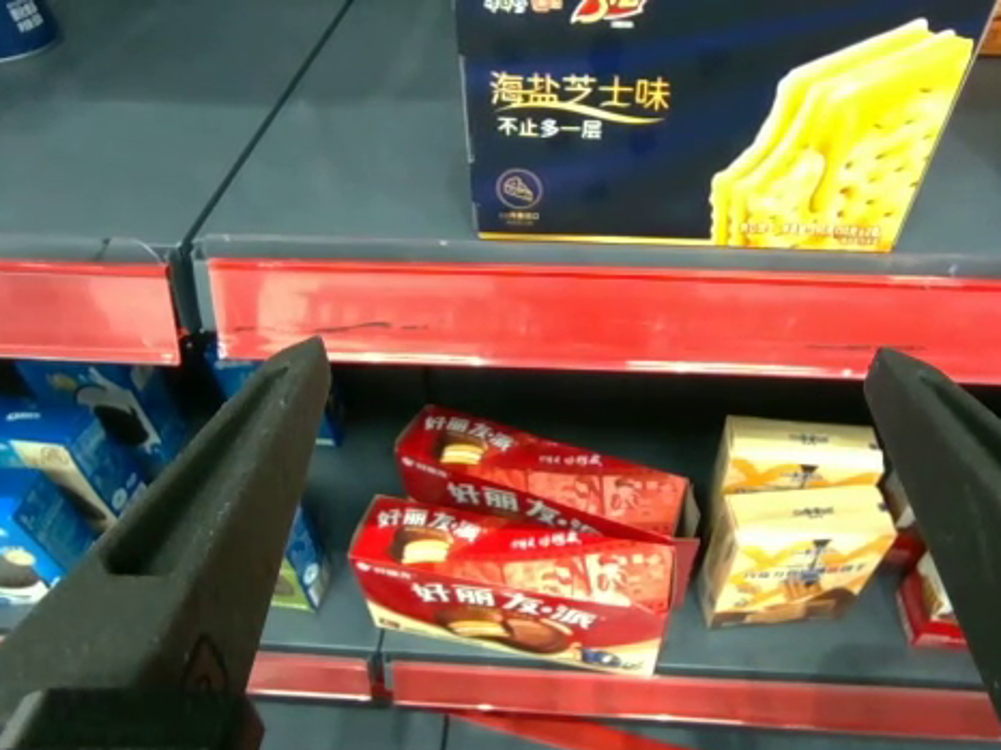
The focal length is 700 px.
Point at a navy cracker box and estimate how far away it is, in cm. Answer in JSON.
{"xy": [688, 121], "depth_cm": 23.4}
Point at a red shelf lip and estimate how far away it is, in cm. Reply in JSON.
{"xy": [67, 310], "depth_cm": 28.7}
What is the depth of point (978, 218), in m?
0.28
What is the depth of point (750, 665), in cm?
55.9
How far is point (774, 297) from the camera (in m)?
0.27
